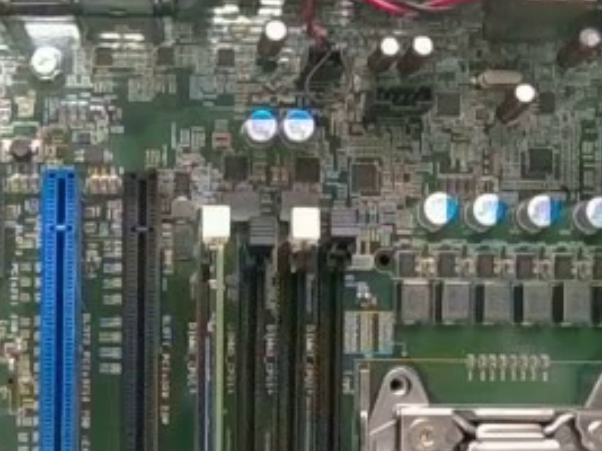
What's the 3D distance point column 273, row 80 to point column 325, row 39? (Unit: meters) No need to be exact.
0.02

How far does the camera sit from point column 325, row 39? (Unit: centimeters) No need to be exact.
23

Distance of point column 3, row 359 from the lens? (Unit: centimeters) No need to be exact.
22

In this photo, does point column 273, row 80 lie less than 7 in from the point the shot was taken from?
No.

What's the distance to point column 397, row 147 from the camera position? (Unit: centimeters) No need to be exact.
24

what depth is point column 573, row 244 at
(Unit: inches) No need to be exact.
10

